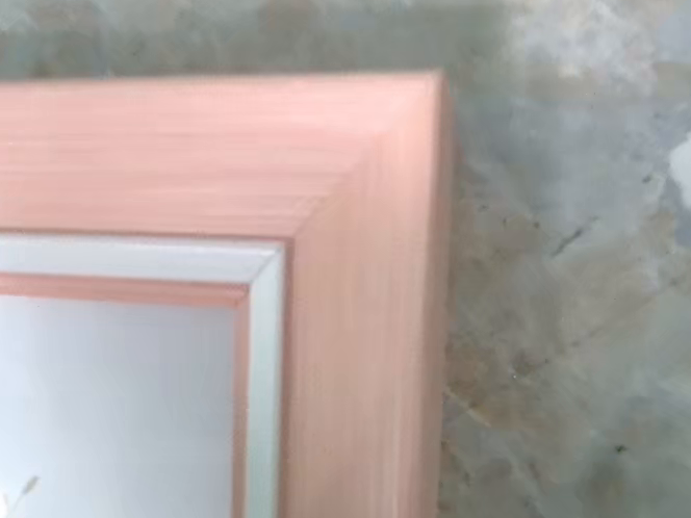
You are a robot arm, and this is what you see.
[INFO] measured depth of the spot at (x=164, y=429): 9.4 cm
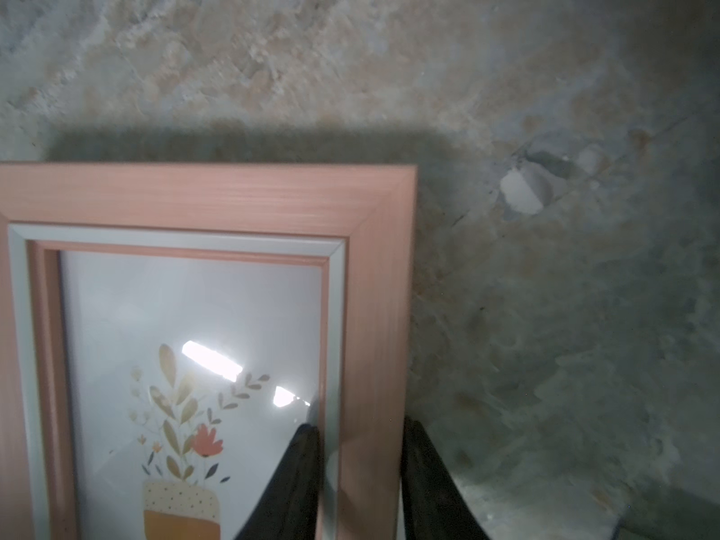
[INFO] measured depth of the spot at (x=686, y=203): 7.9 cm
